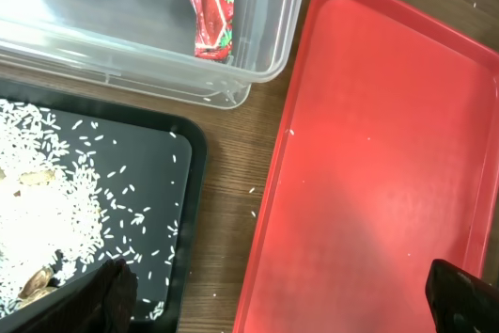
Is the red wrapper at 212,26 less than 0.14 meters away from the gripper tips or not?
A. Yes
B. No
B. No
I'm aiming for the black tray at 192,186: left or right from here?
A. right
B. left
B. left
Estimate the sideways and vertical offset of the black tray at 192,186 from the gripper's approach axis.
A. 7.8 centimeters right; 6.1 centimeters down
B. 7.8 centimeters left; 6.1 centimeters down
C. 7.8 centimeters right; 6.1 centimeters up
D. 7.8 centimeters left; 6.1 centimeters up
B. 7.8 centimeters left; 6.1 centimeters down
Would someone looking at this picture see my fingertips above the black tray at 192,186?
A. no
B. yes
A. no
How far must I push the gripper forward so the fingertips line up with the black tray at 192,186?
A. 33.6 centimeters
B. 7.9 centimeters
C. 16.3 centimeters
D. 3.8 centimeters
C. 16.3 centimeters
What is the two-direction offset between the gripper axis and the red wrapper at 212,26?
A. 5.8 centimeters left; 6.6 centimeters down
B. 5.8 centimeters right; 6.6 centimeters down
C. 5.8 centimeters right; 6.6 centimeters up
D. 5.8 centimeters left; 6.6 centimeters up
D. 5.8 centimeters left; 6.6 centimeters up
